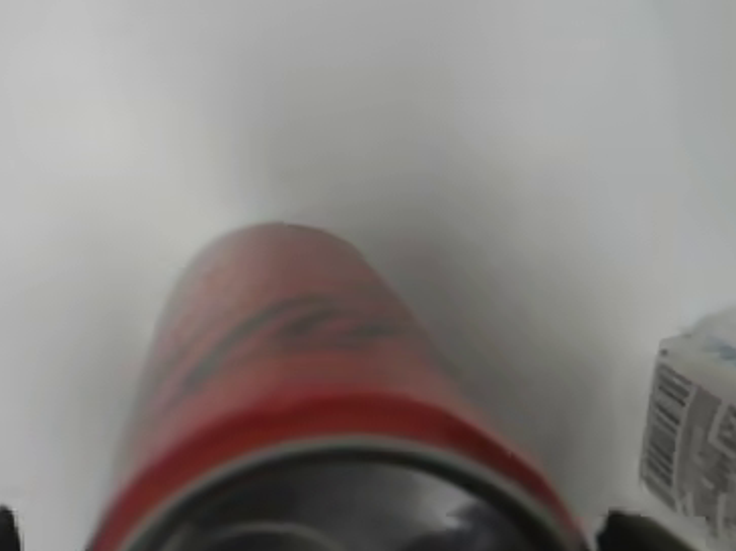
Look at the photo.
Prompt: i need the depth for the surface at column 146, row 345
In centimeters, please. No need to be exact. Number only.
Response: 23

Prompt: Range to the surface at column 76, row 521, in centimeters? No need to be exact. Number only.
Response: 24

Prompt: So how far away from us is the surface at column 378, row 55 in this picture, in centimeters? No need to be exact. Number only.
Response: 23

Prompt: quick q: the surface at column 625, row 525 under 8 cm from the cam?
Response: No.

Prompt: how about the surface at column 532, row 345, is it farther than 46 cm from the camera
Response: No.

